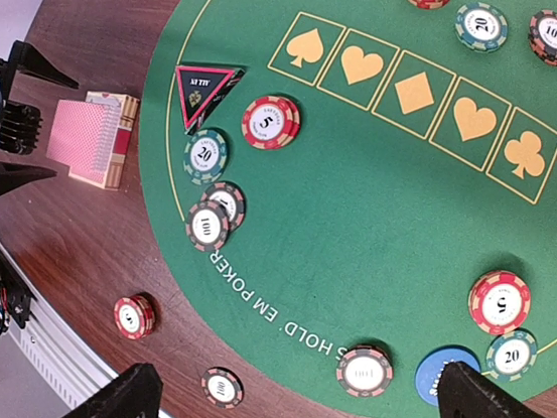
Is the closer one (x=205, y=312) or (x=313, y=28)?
(x=313, y=28)

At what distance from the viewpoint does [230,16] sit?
0.268 m

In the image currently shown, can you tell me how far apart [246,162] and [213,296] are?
4.36 inches

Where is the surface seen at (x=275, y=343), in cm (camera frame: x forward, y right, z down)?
(25.0, -0.3, 10.4)

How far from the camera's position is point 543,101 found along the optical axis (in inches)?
7.16

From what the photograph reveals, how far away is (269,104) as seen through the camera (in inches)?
9.57

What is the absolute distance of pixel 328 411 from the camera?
0.775 ft

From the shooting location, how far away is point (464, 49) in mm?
202

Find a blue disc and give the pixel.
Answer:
(429, 374)

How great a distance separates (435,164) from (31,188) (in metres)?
0.466

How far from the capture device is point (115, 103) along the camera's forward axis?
0.954 feet

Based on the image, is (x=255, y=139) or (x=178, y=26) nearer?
(x=255, y=139)

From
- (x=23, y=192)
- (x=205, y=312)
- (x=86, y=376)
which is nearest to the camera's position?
(x=205, y=312)

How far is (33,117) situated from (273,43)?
193 millimetres

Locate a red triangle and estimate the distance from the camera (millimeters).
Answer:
(209,91), 261 millimeters

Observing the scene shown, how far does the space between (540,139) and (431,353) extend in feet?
0.554

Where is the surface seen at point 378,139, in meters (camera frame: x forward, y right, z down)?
(0.225, 0.068, -0.048)

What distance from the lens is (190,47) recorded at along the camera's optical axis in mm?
282

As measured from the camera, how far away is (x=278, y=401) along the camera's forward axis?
9.88 inches
